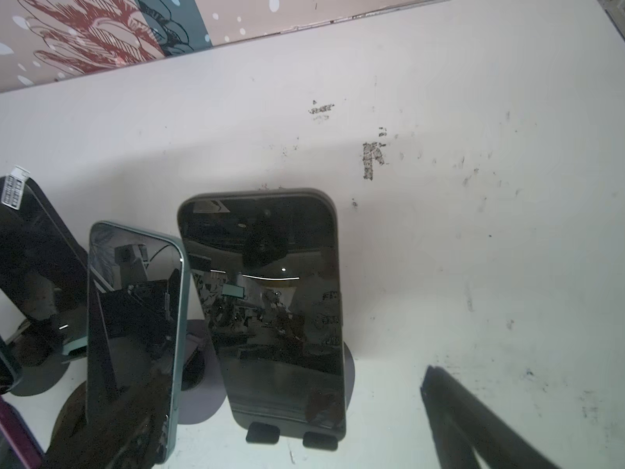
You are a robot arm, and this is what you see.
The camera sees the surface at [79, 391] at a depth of 24.1cm.
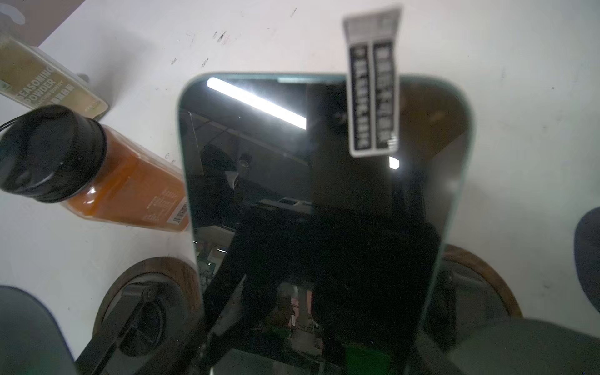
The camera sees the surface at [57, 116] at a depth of 9.8cm.
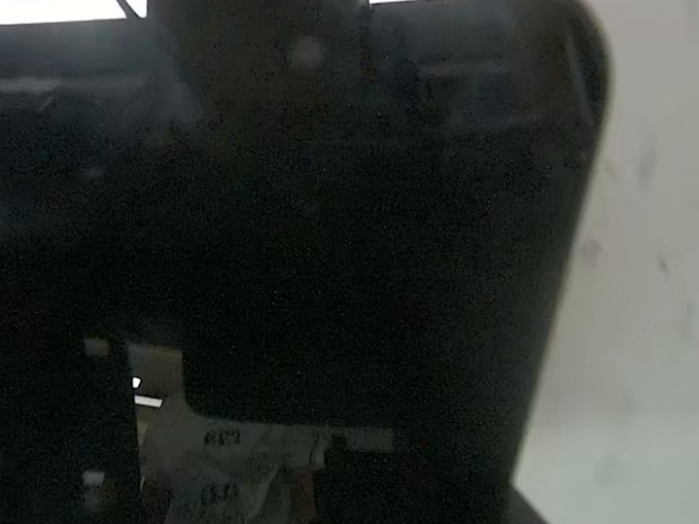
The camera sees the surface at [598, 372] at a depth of 15.6cm.
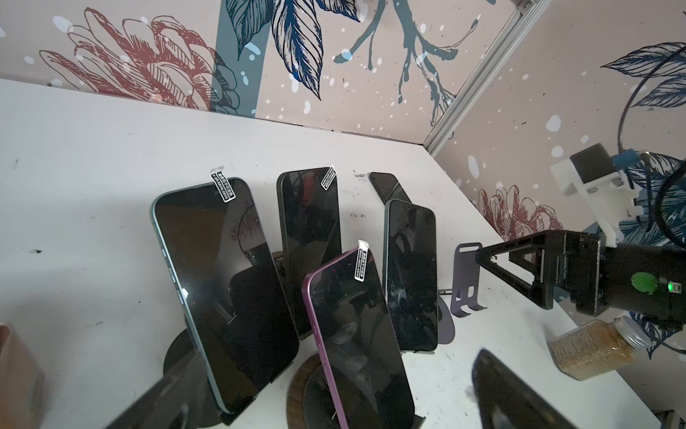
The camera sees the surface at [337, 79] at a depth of 59.7cm.
